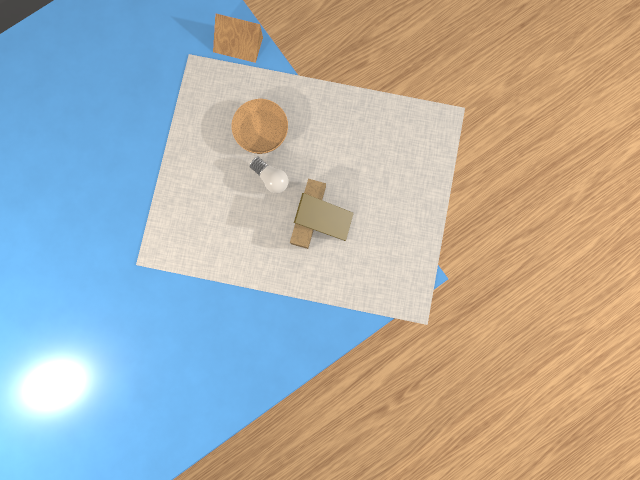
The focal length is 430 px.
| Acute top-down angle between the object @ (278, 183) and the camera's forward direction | 50° |
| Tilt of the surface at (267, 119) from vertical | 90° |
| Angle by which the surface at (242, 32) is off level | 38° |
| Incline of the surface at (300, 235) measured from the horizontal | 0° |
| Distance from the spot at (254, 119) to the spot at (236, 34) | 16 centimetres |
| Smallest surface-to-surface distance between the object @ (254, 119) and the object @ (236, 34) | 9 centimetres |
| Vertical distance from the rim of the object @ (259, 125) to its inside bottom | 2 centimetres |
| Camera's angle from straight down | 6° |
